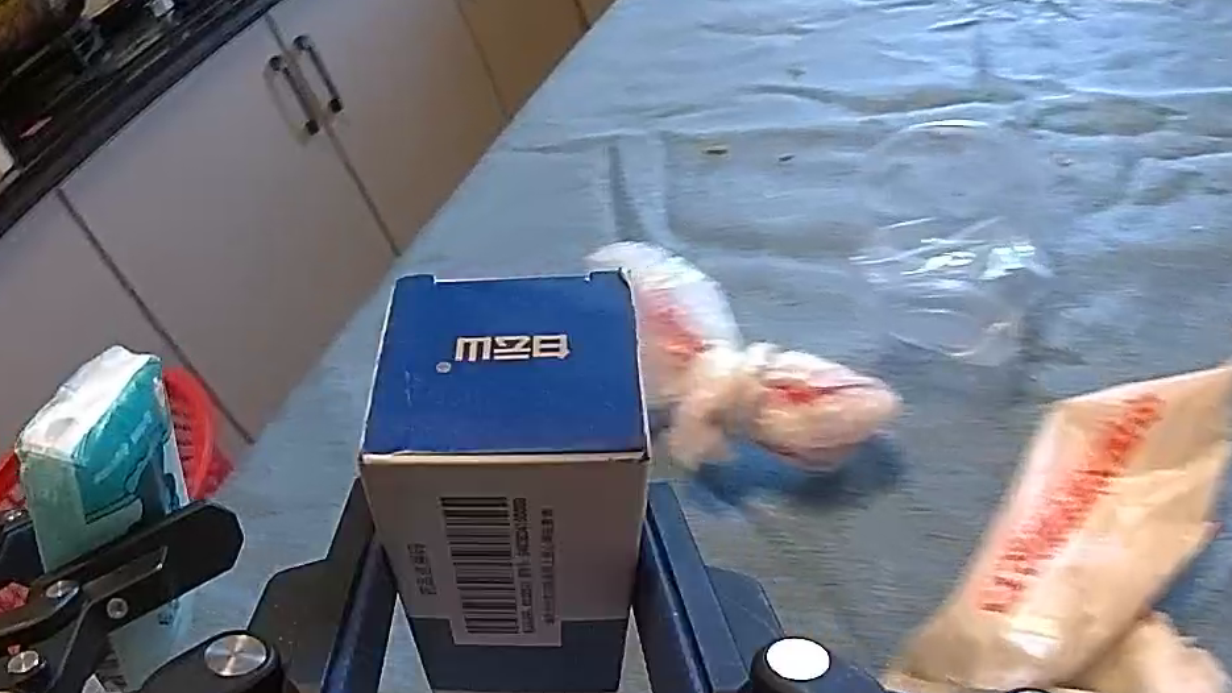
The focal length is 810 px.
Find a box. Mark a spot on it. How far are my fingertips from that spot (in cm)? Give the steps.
Where the fingertips would meet: at (512, 514), depth ≈ 12.9 cm
Box: at (507, 476), depth ≈ 9.3 cm
Ahead = object depth - fingertip depth = 9.3 - 12.9 = -3.6 cm
Right of the fingertips ≈ -0.1 cm
Down from the fingertips ≈ -1.5 cm
Straight-line distance = √(ahead² + right² + down²) = √((-3.6)² + (-0.1)² + (-1.5)²) = 3.9 cm
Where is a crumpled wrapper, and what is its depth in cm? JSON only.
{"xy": [730, 385], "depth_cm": 22.9}
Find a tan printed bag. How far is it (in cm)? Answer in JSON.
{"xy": [1100, 515], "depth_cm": 14.6}
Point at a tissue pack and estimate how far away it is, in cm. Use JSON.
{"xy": [106, 448], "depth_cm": 15.9}
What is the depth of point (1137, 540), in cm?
13.8
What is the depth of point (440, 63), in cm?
133.9
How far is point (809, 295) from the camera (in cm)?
29.8
